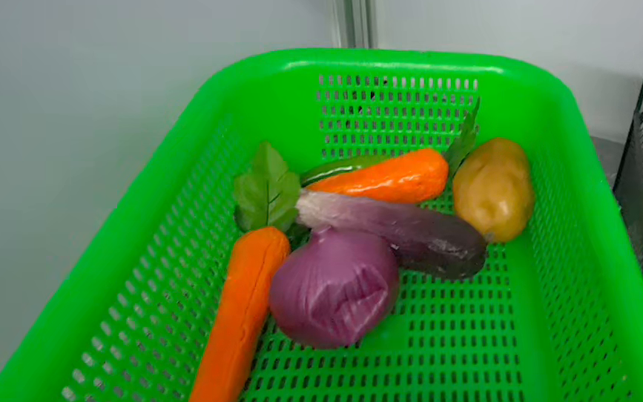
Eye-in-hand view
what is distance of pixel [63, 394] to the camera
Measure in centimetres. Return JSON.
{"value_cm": 24.5}

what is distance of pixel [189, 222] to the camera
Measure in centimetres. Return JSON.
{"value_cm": 33.6}

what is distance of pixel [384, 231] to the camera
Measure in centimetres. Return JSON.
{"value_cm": 34.1}

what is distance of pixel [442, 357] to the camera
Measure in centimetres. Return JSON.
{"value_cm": 30.8}

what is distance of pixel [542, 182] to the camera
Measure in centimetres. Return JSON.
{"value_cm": 33.8}

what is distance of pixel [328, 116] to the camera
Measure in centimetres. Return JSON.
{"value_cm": 42.5}

